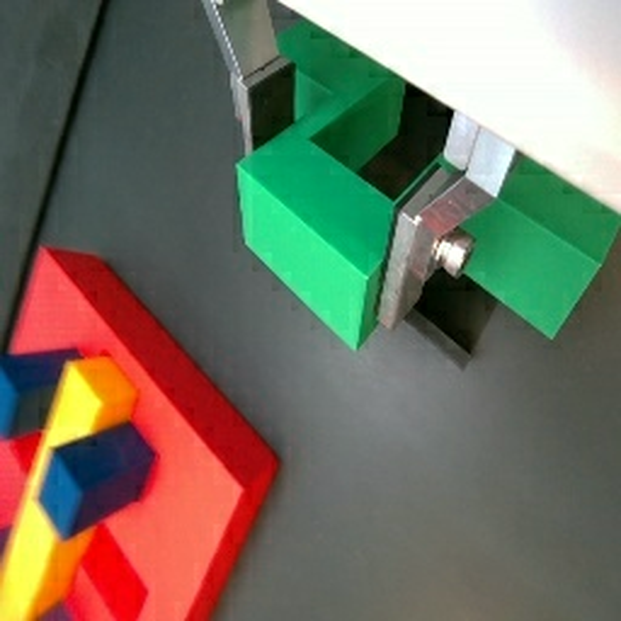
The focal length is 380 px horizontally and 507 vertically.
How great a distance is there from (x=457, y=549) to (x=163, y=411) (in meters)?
0.201

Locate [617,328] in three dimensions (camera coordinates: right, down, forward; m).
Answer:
(0.168, 0.006, 0.201)

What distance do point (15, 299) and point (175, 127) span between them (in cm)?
24.8

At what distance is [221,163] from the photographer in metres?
0.304

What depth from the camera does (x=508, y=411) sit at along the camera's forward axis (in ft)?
0.730

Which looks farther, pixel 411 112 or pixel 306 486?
pixel 306 486

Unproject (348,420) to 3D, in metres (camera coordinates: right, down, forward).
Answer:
(0.031, 0.056, 0.262)

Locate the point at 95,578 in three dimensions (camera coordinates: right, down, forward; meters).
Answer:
(-0.159, 0.153, 0.288)

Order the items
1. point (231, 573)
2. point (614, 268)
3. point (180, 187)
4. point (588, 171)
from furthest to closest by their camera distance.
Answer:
point (180, 187) > point (231, 573) > point (614, 268) > point (588, 171)

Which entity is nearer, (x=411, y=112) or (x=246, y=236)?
(x=246, y=236)

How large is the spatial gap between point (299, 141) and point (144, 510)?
8.72 inches

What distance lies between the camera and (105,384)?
25.8cm

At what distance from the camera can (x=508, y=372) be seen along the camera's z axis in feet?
0.730

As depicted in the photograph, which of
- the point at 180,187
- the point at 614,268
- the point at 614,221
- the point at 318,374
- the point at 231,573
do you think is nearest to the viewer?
the point at 614,221

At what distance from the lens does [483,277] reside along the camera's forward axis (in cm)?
16.2

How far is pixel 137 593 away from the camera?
29.7cm

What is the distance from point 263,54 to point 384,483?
0.669ft

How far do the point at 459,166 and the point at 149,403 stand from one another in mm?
233

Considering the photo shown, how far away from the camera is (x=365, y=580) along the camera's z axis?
257 mm

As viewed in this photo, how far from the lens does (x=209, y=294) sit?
0.308 m

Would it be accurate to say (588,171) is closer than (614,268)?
Yes

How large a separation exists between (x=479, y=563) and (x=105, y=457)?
0.236 m

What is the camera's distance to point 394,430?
24.9 centimetres
